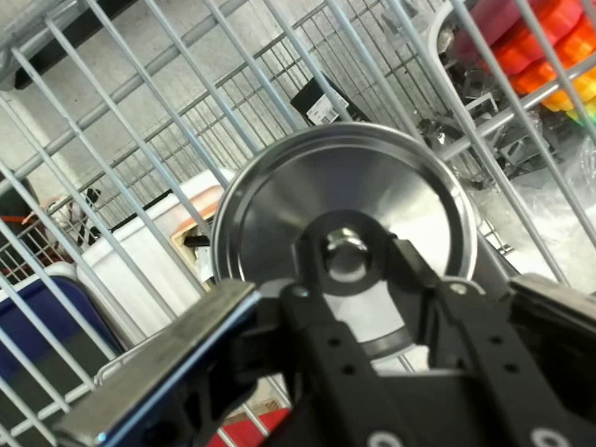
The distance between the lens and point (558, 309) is 118 mm.
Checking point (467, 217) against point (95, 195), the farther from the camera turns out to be point (95, 195).
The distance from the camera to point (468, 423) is 83 mm.
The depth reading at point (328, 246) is 172 mm.
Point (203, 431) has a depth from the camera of 94 mm.
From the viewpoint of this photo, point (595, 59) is 186 mm away.
